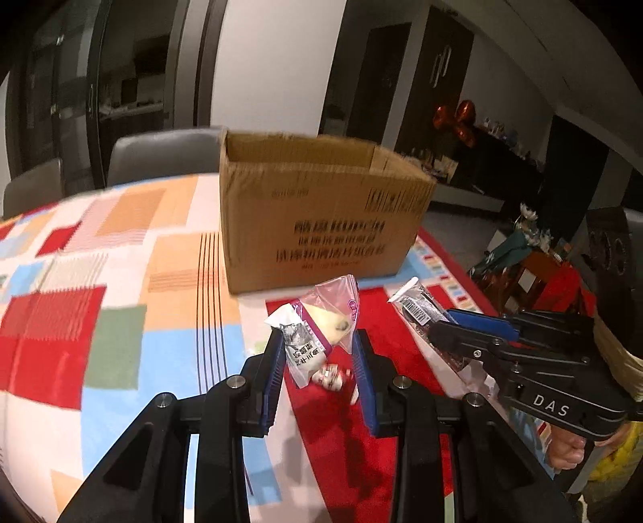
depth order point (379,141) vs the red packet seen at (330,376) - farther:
Point (379,141).
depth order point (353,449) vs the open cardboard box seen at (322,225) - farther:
The open cardboard box seen at (322,225).
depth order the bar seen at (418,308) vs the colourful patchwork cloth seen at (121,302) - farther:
The colourful patchwork cloth.
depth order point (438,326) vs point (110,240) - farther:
Point (110,240).
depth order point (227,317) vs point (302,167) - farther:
Point (227,317).
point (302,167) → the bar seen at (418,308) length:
0.143 m.
